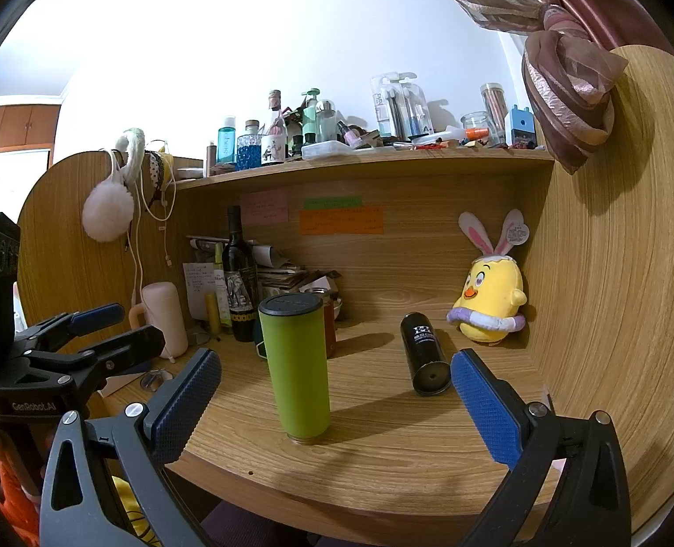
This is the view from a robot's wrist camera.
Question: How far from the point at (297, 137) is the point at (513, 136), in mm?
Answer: 426 mm

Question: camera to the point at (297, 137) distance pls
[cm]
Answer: Roughly 51.2 cm.

